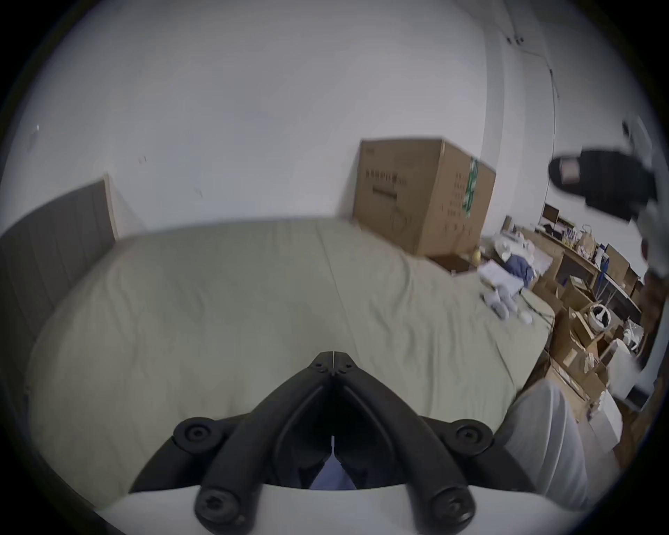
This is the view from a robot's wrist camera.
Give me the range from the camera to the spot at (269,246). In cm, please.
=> 71.5 cm
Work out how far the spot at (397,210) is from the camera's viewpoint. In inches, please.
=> 34.7 in
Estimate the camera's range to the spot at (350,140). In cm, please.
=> 102.4 cm
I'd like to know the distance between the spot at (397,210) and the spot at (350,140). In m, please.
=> 0.554 m
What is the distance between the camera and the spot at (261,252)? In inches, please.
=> 26.5 in
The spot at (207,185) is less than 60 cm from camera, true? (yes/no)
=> no
